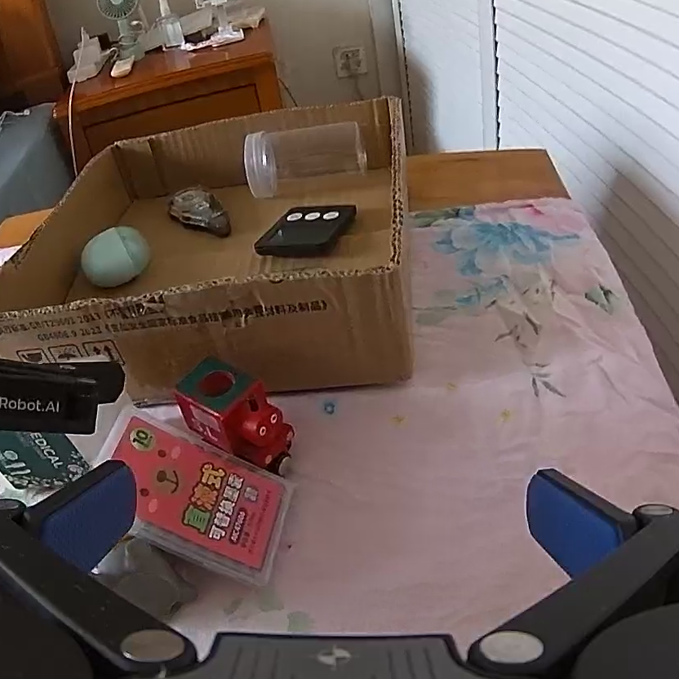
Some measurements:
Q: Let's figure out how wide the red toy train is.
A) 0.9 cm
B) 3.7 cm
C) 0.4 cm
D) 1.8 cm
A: B
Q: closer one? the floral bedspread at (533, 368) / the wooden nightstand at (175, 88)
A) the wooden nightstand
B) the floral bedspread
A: B
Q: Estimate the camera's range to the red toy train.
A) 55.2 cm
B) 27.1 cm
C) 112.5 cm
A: B
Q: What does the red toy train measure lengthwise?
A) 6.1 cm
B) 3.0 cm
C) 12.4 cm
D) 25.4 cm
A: A
